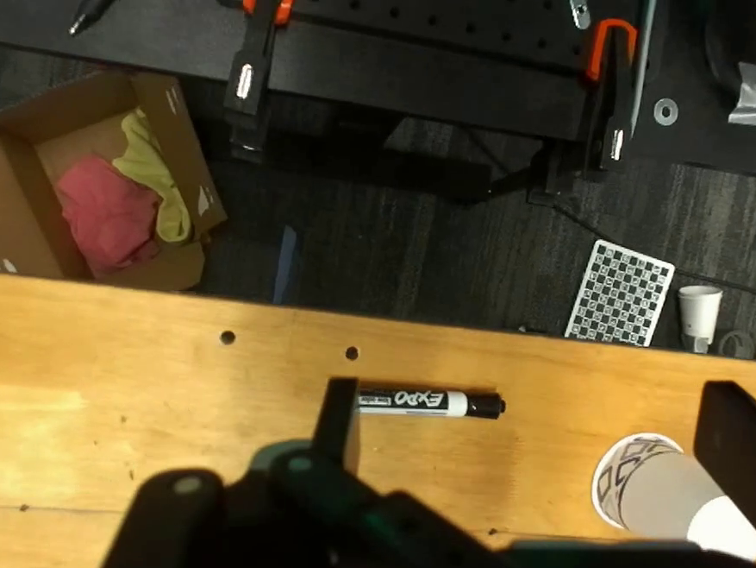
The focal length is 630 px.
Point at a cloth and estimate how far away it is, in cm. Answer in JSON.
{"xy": [142, 167], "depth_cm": 119.2}
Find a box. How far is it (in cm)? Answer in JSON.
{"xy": [0, 162], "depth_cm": 101.0}
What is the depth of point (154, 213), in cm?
120.4
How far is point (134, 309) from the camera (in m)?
0.405
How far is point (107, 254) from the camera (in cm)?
119.1
